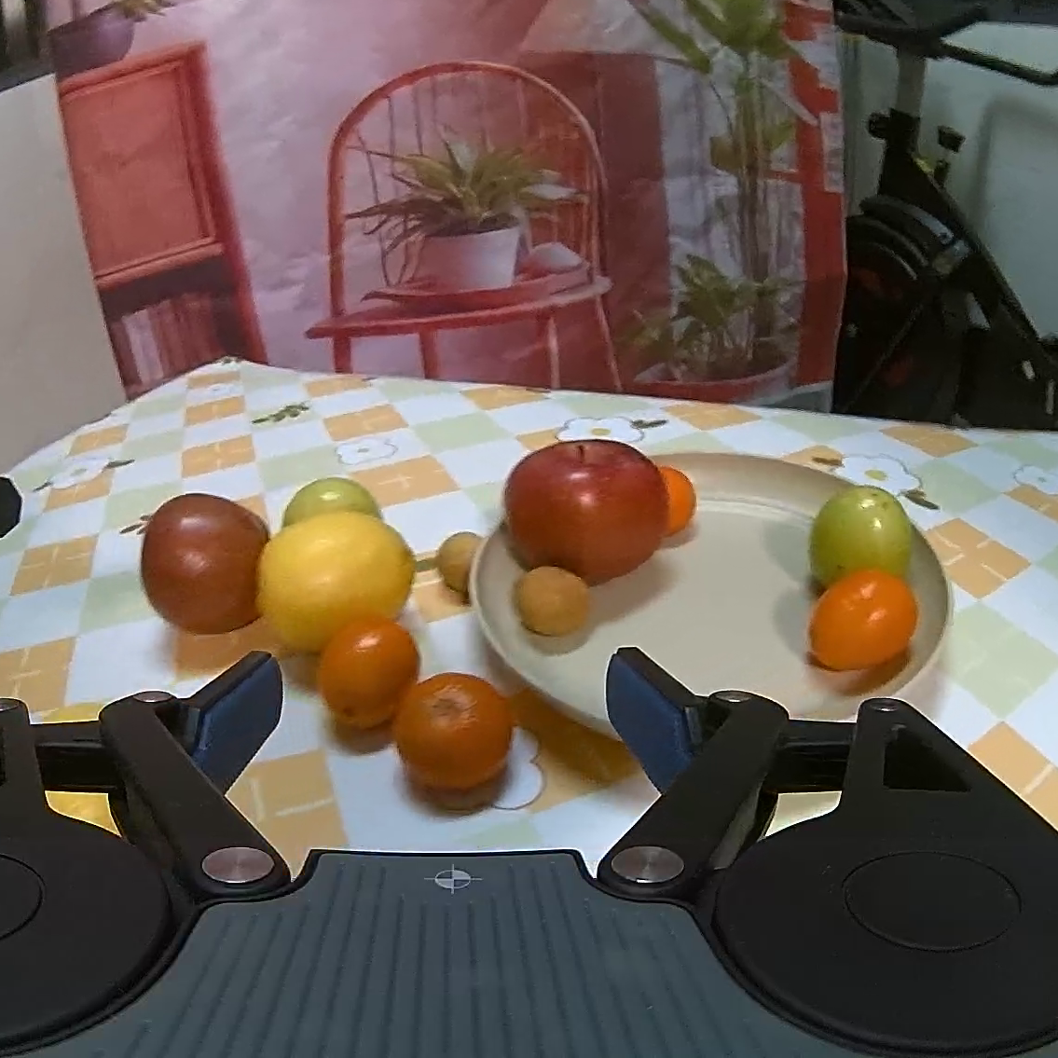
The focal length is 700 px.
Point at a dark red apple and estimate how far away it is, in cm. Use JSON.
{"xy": [203, 562], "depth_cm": 27.7}
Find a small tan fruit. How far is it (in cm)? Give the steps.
Position in the image: (551, 599)
Edge pixels: (515, 602), (590, 602)
Size in pixels = 590 − 515 = 75 px
True size ≈ 2.9 cm
Distance = focal length × true size / size in pixels = 700 × 2.9 / 75 = 27.1 cm
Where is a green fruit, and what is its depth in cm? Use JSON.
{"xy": [861, 534], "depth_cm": 23.6}
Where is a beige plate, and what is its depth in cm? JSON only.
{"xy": [719, 639], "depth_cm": 25.3}
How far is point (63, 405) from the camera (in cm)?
117.7
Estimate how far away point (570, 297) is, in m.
1.020
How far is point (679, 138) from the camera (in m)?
0.943
